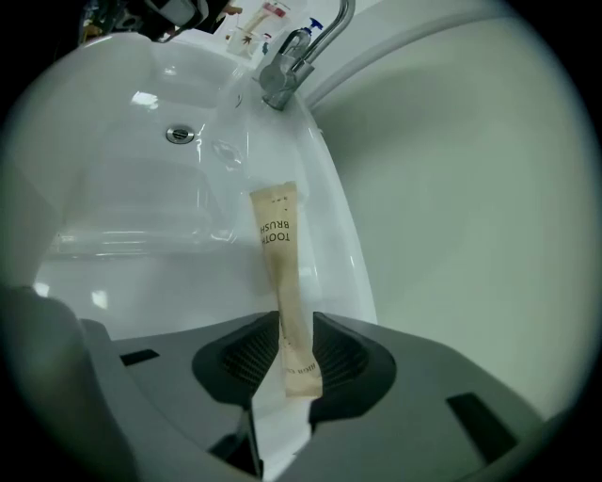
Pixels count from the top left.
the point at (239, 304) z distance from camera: 0.121 m
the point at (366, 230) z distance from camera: 0.299 m
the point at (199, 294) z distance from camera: 0.103 m
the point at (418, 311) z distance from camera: 0.211 m
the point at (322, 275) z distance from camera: 0.188 m
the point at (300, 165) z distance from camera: 0.221 m
